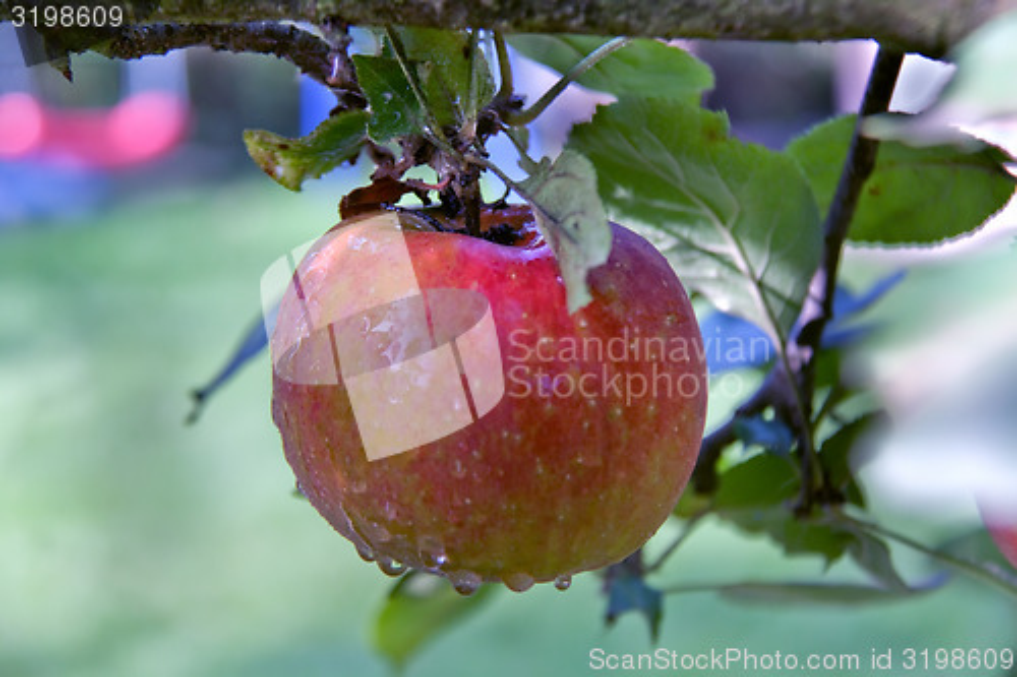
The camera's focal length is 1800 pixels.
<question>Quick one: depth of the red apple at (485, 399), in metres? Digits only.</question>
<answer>0.298</answer>
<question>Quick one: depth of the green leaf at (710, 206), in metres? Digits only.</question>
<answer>0.375</answer>
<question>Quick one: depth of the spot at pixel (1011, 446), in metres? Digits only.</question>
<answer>0.245</answer>
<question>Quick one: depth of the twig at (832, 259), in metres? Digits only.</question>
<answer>0.387</answer>
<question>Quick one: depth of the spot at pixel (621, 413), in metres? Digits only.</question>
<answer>0.303</answer>
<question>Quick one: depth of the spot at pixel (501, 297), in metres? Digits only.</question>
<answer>0.298</answer>
